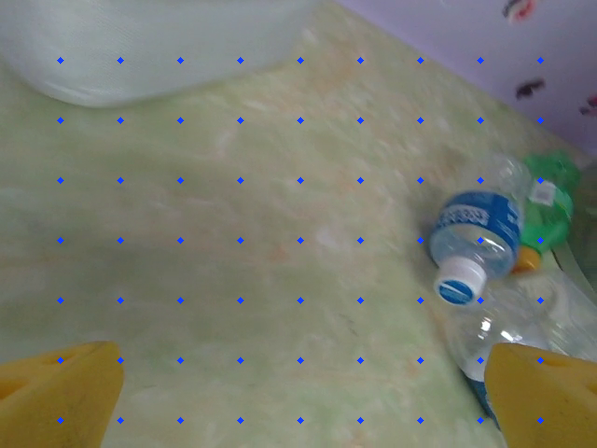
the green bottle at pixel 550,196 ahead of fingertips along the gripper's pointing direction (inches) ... 10
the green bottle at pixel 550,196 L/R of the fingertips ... right
